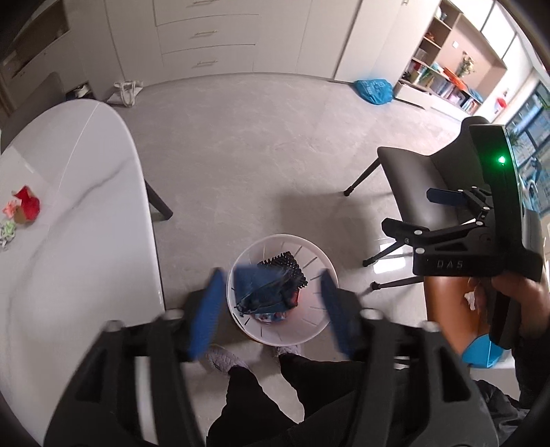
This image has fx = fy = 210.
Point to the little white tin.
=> not in view
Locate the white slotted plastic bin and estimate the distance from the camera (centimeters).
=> x=311, y=332, 43.7 centimetres
